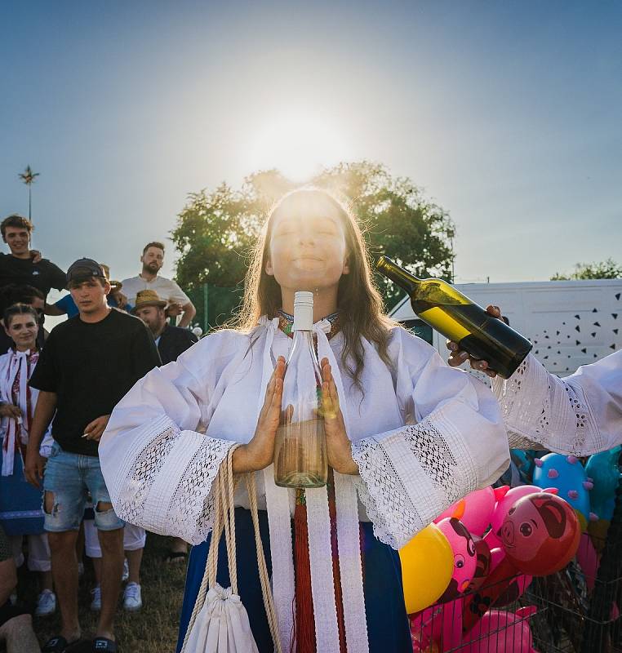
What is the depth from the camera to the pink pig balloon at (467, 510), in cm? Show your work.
Edge pixels: (434, 521), (509, 488)
Actual span parallel to the image plane ≈ 38.4 cm
Apparent span = √((509 - 434)² + (521 - 488)²) = 82 px
Focal length ≈ 570 px
Distance = focal length · actual span / apparent span = 570 · 38.4 / 82 = 266.9 cm
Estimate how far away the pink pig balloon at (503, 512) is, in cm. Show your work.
Edge pixels: (489, 548), (555, 489)
Actual span parallel to the image plane ≈ 40.6 cm
Apparent span = √((555 - 489)² + (548 - 489)²) = 89 px
Distance = focal length · actual span / apparent span = 570 · 40.6 / 89 = 260.0 cm
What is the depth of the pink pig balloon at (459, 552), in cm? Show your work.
Edge pixels: (452, 517), (460, 594)
Actual span parallel to the image plane ≈ 31.3 cm
Apparent span = √((460 - 452)² + (594 - 517)²) = 77 px
Distance = focal length · actual span / apparent span = 570 · 31.3 / 77 = 231.7 cm
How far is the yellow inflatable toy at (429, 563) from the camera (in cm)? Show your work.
Edge pixels: (423, 529), (432, 605)
Actual span parallel to the image plane ≈ 28.2 cm
Apparent span = √((432 - 423)² + (605 - 529)²) = 77 px
Distance = focal length · actual span / apparent span = 570 · 28.2 / 77 = 208.8 cm
